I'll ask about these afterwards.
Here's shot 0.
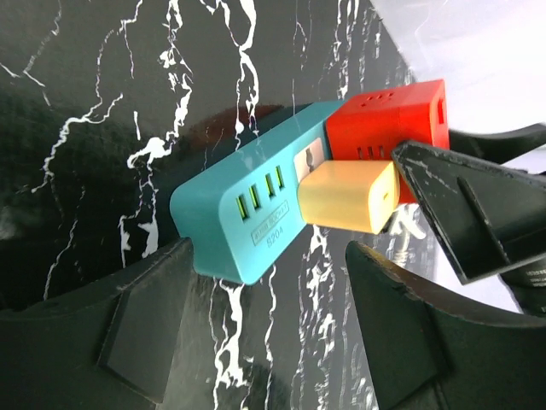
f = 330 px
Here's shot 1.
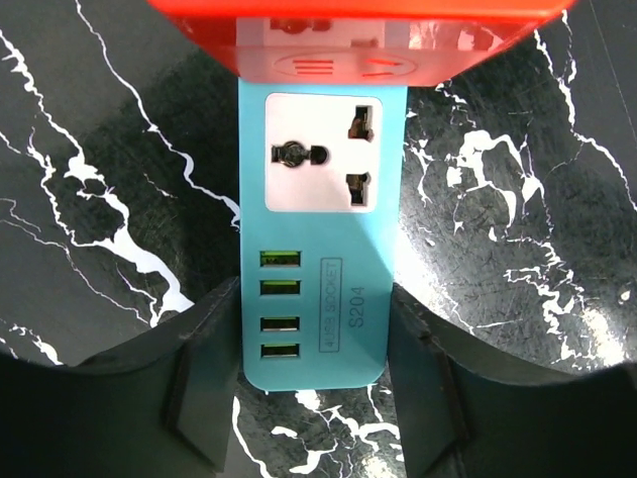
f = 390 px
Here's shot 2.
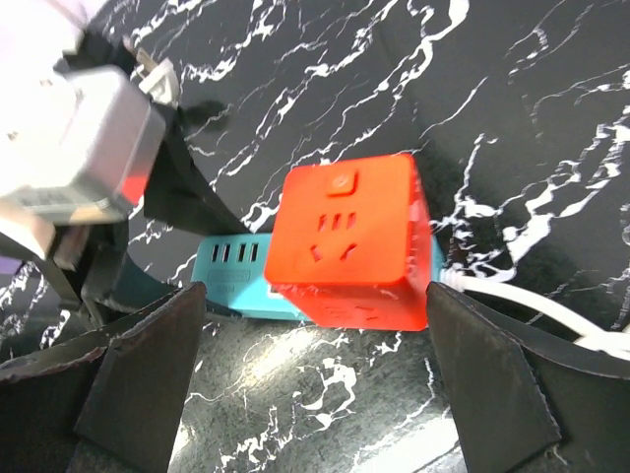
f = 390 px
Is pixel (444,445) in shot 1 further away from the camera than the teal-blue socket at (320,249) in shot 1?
no
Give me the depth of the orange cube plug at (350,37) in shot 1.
62 mm
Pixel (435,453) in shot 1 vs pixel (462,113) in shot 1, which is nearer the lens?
pixel (435,453) in shot 1
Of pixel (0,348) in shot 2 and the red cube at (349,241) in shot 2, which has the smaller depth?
the red cube at (349,241) in shot 2
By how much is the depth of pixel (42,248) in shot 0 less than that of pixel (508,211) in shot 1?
51 mm
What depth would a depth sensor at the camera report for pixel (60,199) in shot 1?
138 mm
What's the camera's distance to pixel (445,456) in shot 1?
79 mm
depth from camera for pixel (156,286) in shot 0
105 mm
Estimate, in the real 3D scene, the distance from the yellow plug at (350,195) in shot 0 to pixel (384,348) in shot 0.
81 mm
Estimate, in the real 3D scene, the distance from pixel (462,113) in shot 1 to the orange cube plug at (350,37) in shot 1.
102 mm
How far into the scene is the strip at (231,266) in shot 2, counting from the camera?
249 mm
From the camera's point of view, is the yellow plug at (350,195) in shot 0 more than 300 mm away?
no
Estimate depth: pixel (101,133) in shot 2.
107 mm
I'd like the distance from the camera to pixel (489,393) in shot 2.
94 mm
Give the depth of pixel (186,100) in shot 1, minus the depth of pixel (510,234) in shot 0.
-37 mm
